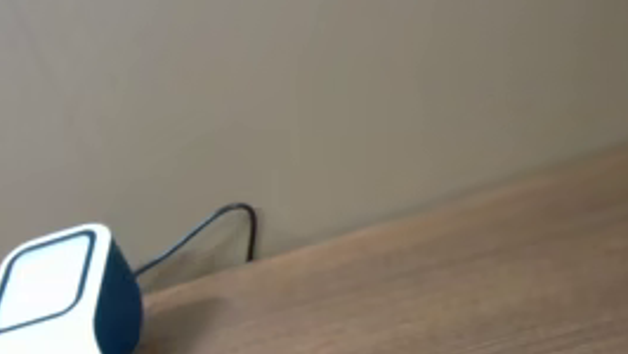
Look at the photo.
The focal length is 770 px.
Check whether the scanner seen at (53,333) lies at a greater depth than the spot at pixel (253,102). no
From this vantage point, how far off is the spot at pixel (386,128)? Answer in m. 0.618
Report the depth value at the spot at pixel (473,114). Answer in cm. 60.9
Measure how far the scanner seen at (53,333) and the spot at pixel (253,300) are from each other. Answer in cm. 14.1
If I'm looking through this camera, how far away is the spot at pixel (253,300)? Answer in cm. 58.9
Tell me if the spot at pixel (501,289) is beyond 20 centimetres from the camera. yes
